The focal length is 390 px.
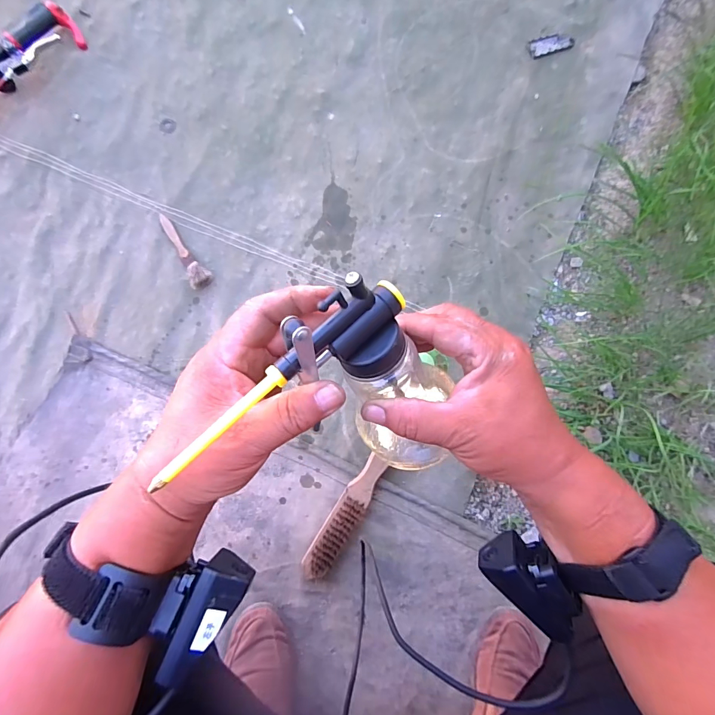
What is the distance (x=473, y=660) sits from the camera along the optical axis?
573mm

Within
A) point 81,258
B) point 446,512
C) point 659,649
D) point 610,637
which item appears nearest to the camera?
point 659,649

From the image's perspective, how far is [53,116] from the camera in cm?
70.7

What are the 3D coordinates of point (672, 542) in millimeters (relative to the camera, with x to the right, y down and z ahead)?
(168, 99, 209)

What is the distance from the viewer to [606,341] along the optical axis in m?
0.638

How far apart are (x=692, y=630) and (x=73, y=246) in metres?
0.890

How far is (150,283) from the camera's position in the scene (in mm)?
685

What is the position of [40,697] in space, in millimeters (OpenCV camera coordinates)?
(-158, 170, 195)

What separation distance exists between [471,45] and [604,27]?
250 millimetres

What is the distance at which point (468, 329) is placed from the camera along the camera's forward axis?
239mm

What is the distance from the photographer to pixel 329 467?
2.066 feet

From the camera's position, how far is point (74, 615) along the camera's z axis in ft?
0.670

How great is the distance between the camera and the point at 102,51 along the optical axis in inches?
28.25

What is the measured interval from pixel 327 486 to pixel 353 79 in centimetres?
72.5

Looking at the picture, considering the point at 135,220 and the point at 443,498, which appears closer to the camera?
the point at 443,498

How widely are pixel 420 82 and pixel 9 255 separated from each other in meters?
0.793

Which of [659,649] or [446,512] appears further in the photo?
[446,512]

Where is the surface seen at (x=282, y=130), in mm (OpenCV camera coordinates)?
(-135, -411, 708)

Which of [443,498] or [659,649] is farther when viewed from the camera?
[443,498]

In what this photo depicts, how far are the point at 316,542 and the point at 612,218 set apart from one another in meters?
0.727

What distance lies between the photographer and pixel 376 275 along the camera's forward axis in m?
0.667

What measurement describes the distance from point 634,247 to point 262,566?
2.597 ft

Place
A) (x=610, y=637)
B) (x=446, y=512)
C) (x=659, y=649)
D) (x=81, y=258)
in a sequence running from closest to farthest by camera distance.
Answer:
(x=659, y=649), (x=610, y=637), (x=446, y=512), (x=81, y=258)
